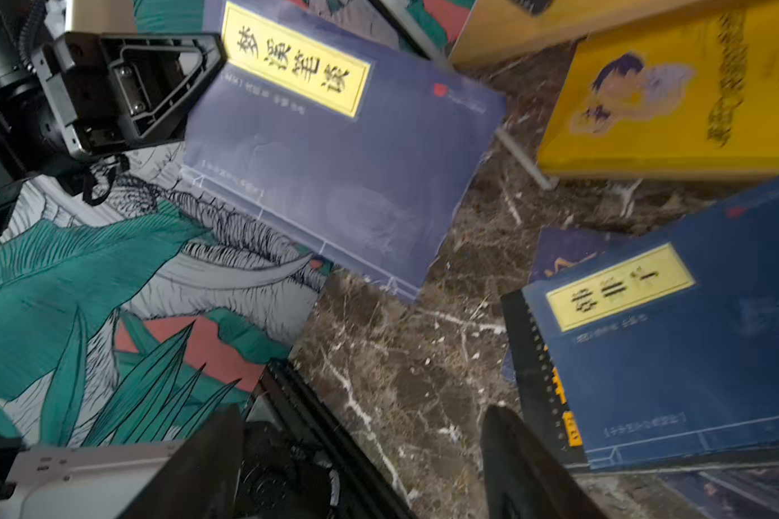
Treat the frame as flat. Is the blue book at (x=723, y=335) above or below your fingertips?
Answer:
Above
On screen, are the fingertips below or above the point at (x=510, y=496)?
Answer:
Above
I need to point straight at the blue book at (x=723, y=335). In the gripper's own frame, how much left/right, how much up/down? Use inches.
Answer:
Right by 9.2 inches and down by 3.4 inches
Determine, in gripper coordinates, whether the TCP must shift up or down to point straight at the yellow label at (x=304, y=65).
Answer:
Up
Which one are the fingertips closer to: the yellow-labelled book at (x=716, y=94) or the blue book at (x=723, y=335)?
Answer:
The blue book
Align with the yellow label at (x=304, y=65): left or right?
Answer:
Left
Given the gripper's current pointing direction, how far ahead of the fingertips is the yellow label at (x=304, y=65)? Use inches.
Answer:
Roughly 6.4 inches
